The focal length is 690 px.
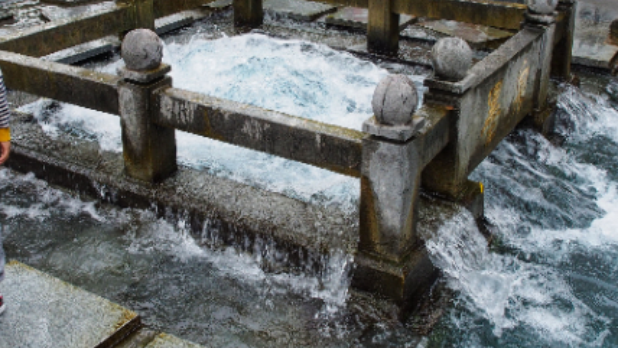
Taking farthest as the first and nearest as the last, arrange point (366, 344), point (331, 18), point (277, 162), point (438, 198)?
1. point (331, 18)
2. point (277, 162)
3. point (438, 198)
4. point (366, 344)

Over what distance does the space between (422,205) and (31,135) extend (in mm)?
2866

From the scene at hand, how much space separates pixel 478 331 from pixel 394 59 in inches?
161

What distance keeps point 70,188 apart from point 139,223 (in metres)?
0.70

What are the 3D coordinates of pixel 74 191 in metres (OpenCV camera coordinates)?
(-1.57, 0.11, 4.66)

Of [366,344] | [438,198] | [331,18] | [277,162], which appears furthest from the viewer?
[331,18]

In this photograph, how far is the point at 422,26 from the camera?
7922 millimetres

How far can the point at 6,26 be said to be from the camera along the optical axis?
7.68 metres

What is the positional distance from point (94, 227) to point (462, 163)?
229 centimetres

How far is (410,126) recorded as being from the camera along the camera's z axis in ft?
10.9

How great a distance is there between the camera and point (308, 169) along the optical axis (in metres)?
5.08

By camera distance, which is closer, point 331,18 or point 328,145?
point 328,145

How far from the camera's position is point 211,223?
13.3 ft

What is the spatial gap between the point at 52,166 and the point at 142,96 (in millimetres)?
1065

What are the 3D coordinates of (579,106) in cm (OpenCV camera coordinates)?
(242, -61, 612)

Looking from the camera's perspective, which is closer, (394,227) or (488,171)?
(394,227)

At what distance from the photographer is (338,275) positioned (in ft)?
12.2

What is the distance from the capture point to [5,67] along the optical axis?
4.71m

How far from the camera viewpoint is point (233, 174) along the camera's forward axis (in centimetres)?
505

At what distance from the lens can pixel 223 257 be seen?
13.3 ft

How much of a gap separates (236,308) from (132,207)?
1182 mm

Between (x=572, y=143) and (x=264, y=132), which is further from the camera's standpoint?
(x=572, y=143)

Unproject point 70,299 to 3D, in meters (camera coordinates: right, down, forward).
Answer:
(-1.11, 0.58, 3.27)
